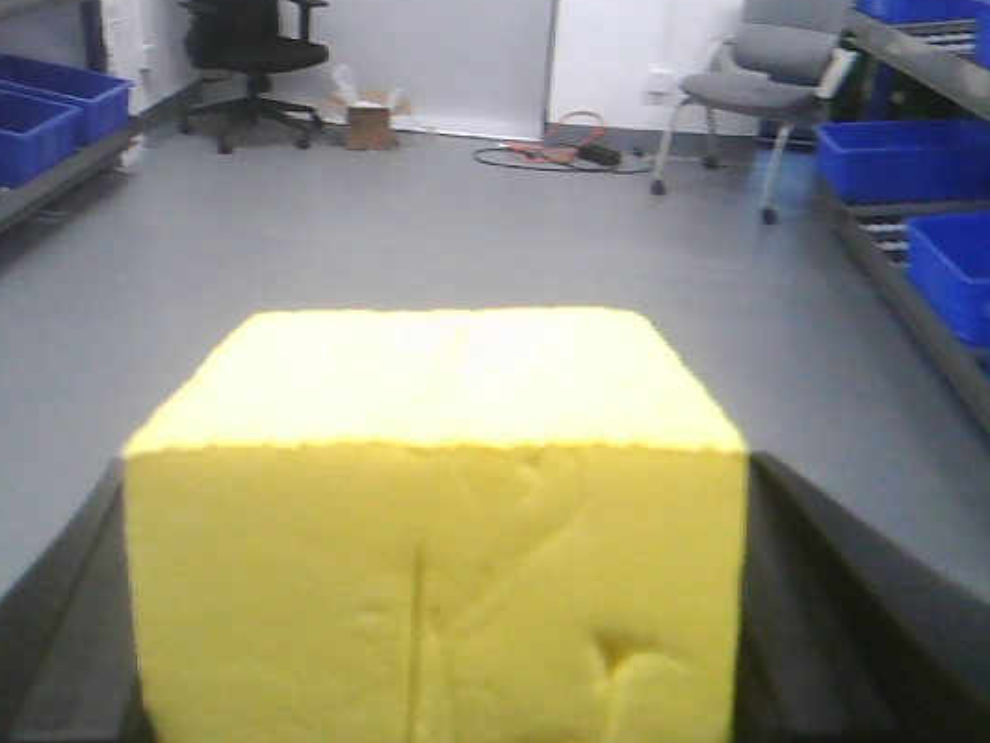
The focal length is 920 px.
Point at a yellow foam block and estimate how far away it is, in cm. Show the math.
Location: (437, 539)
Edges: (125, 525), (745, 525)
Apparent size = 745 − 125 = 620 px
Real size ≈ 5.2 cm
Distance from the camera = focal length × real size / apparent size = 920 × 5.2 / 620 = 7.7 cm
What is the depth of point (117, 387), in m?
2.054
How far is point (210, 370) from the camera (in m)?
0.098
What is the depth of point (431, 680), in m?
0.078
